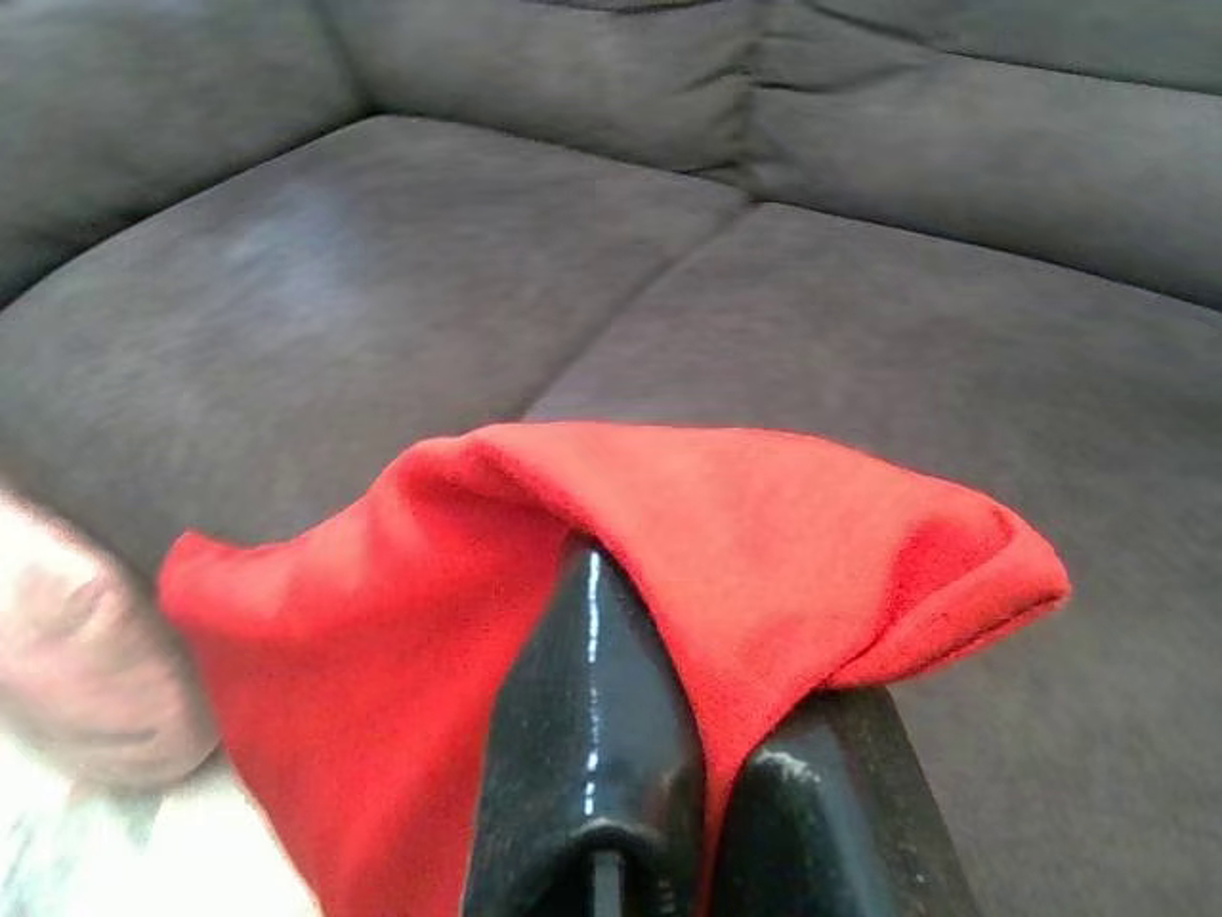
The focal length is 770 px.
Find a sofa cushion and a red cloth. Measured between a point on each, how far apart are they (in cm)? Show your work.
Sofa cushion: at (188, 348), depth ~ 56.4 cm
Red cloth: at (799, 564), depth ~ 6.7 cm
Offset across the image ~ 33.6 cm
Depth offset = 56.4 - 6.7 = 49.7 cm
Straight-line distance = sqrt(offset across the image**2 + depth offset**2) = sqrt(33.6**2 + 49.7**2) = 60.0 cm
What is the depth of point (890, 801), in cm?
5.5
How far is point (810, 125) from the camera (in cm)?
63.1
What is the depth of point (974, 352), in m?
0.481
